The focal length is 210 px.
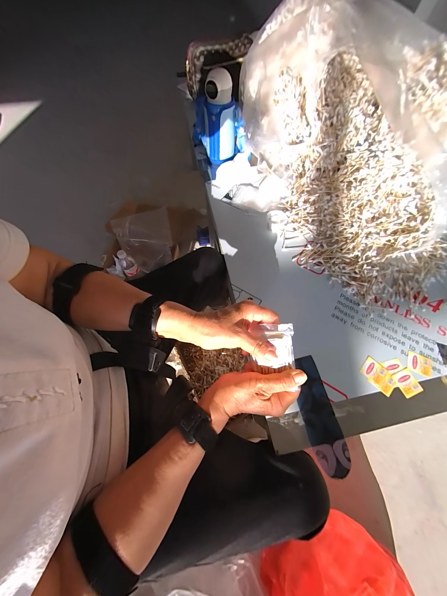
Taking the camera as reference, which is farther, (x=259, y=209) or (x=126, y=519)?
(x=259, y=209)

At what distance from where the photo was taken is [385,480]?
685mm

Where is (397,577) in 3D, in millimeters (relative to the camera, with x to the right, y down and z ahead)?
(394, 633, 465)

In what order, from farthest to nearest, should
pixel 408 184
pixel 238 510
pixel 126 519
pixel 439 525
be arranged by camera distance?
pixel 439 525, pixel 408 184, pixel 238 510, pixel 126 519

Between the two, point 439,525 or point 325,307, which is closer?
point 325,307

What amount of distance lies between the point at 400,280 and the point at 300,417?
39.5cm

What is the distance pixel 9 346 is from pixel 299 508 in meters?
0.406

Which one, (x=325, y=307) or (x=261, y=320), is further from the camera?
(x=325, y=307)

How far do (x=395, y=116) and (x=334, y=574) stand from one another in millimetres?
1192

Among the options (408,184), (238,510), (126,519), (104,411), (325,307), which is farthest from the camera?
(408,184)

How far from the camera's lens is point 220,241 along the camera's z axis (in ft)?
1.804

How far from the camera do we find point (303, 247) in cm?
53.4

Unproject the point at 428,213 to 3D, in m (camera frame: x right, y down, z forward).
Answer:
(0.517, -0.213, 0.518)

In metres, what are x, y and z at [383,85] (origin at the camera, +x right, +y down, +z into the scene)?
(0.386, -0.513, 0.496)

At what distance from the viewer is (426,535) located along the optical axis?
2.091 ft

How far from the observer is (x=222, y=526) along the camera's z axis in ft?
0.902

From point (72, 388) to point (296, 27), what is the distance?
773mm

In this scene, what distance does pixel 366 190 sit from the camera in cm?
52.1

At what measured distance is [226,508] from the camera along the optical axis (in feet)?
0.938

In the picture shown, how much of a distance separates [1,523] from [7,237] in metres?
0.219

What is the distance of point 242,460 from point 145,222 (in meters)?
1.017

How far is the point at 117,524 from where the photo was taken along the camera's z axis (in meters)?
0.189

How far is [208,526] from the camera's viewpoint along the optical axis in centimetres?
27.3
